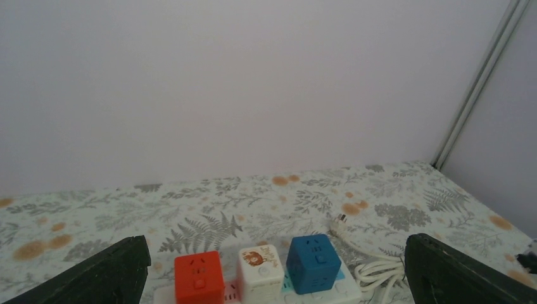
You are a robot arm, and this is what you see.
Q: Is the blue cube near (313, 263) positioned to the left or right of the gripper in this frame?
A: right
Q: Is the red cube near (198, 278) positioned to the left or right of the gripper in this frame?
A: left
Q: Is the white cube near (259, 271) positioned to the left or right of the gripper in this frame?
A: left
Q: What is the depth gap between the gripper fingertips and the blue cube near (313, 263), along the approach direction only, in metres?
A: 0.209 metres
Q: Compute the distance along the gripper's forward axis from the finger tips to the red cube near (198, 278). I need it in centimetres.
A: 17.0 centimetres
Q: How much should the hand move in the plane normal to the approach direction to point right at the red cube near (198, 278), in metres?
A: left 0.093 metres, then down 0.218 metres
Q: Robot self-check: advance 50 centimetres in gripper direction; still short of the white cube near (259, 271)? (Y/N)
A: N
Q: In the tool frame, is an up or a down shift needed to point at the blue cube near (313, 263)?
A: down
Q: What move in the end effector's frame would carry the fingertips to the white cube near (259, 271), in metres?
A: left 0.017 metres, then down 0.226 metres, then forward 0.190 metres
